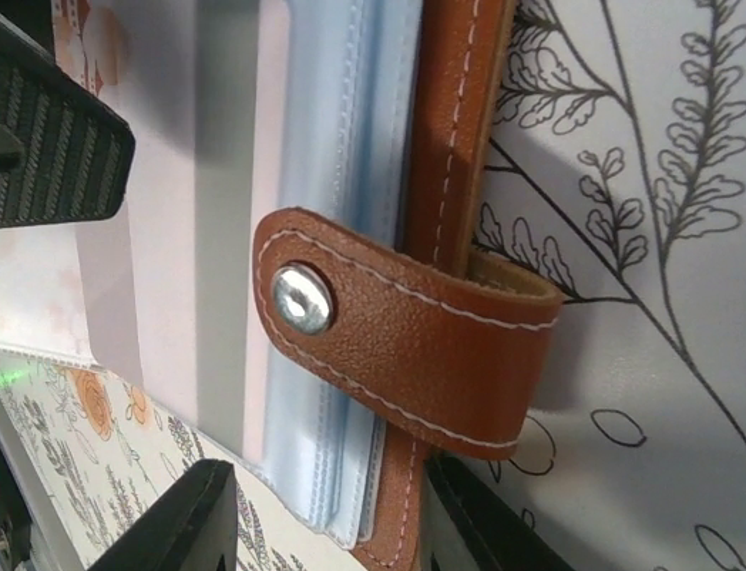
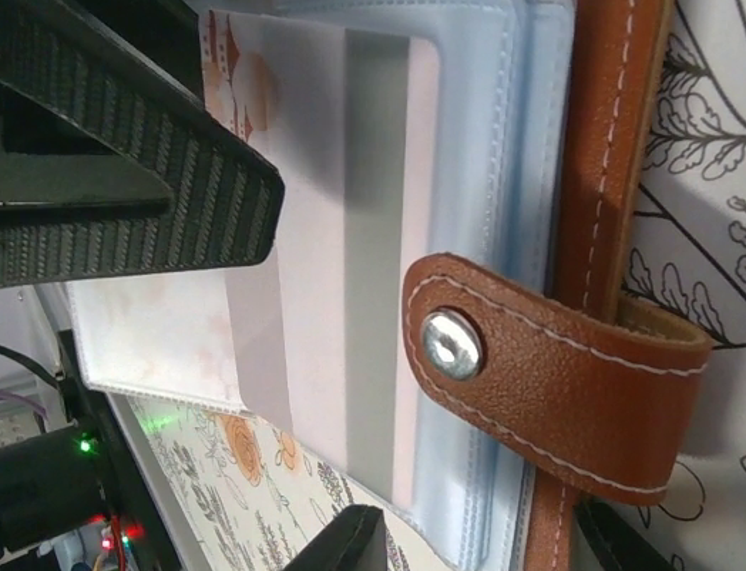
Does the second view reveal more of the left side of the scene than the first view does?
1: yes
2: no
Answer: 1: yes
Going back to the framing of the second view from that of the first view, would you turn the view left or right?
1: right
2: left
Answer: 2: left
